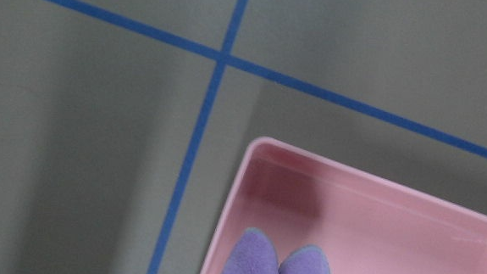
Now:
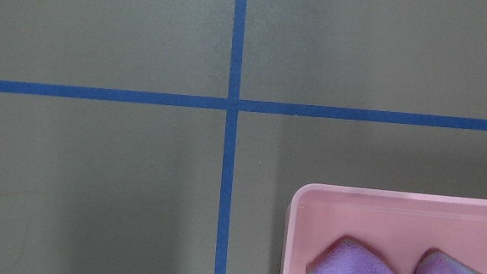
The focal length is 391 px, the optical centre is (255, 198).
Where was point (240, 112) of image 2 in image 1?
[227, 66]
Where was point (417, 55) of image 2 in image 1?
[390, 59]
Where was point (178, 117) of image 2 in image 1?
[172, 55]
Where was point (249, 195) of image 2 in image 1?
[217, 140]
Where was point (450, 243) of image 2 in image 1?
[372, 223]
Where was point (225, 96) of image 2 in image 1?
[218, 48]
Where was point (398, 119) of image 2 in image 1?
[359, 109]
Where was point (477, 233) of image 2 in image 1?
[395, 221]
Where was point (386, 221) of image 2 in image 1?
[325, 192]
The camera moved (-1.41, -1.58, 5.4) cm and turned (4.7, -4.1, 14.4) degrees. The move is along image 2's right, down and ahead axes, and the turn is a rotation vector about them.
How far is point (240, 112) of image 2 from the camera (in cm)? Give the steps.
Match in image 1: (227, 66)
Lens distortion: small
Corrected for the turn = (227, 66) rotated by (-4.7, 4.1, -14.4) degrees = (228, 108)
Parallax in x = 228 - 240 = -12 px
Pixels from centre = 228 - 255 = -27 px
Depth = (focal length * move right - pixels from centre * move ahead) / parallax = (391 * (-1.41) - (-27) * 5.4) / (-12) = (-551.31 - (-145.8)) / (-12) = -405.51 / (-12) = 33.8 cm
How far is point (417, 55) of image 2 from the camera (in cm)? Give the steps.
Match in image 1: (390, 59)
Lens distortion: small
Corrected for the turn = (390, 59) rotated by (-4.7, 4.1, -14.4) degrees = (382, 59)
Parallax in x = 382 - 417 = -35 px
Pixels from centre = 382 - 255 = 127 px
Depth = (focal length * move right - pixels from centre * move ahead) / parallax = (391 * (-1.41) - 127 * 5.4) / (-35) = (-551.31 - 685.8) / (-35) = -1237.11 / (-35) = 35.3 cm
